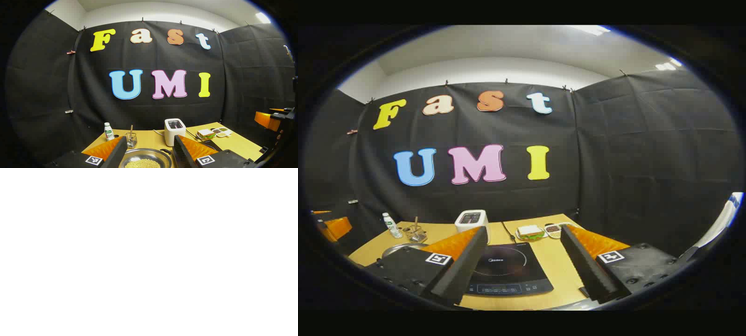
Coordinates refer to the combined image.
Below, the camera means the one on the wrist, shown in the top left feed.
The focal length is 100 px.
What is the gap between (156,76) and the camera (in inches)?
37.97

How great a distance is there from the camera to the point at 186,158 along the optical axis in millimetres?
71

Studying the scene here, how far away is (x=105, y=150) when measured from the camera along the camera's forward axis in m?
0.089

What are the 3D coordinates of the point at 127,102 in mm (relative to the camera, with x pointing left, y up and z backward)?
(217, -195, -946)

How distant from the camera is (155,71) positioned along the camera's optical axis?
0.968 metres

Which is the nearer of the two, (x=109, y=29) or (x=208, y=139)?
(x=208, y=139)

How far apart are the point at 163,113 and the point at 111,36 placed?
113.0cm

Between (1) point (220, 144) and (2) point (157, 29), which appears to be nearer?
(1) point (220, 144)

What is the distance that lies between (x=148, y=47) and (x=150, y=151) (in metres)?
1.014

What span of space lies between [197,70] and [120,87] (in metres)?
0.822

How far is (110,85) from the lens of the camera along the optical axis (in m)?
0.957

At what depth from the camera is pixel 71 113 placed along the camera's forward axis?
83.2cm

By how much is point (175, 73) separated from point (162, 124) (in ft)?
1.964

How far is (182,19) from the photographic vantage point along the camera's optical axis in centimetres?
103.7

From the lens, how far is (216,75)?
0.970 metres

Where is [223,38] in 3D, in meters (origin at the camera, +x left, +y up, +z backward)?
(-1.023, 0.750, -0.941)

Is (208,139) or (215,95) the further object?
(215,95)

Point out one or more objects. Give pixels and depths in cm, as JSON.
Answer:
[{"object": "stick", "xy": [131, 130], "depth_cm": 62.6}, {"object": "wooden table", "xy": [153, 139], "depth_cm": 66.5}, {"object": "dark loop handle", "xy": [165, 150], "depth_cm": 47.5}, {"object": "white toaster", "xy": [174, 130], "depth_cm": 51.7}, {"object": "sandwich", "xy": [205, 133], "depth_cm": 53.8}, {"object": "small bottle", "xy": [109, 132], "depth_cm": 57.3}]
